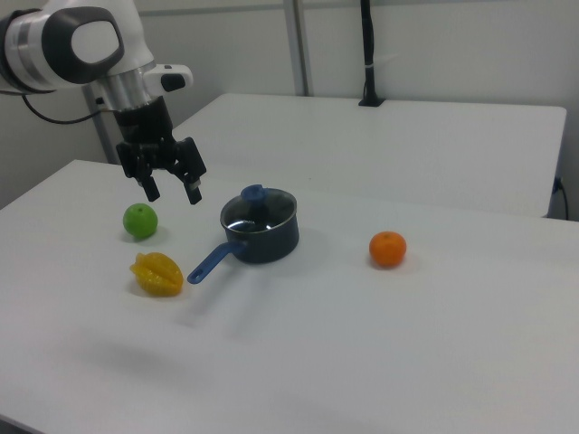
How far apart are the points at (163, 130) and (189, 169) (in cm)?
6.8
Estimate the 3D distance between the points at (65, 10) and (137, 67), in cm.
12.1
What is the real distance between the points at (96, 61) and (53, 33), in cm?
5.6
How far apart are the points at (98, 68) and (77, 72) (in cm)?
2.8
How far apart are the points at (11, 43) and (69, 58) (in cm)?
8.1
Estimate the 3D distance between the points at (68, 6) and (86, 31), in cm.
3.9
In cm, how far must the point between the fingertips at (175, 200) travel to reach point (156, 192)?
4.5
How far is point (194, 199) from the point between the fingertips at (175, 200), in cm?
5.1
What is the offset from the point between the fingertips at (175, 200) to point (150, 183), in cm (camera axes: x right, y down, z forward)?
-4.2, -2.7, 1.2
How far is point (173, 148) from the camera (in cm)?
81.3
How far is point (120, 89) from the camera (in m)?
0.752
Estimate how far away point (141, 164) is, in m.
0.849
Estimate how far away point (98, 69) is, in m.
0.684
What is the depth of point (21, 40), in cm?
65.7
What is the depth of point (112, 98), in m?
0.762
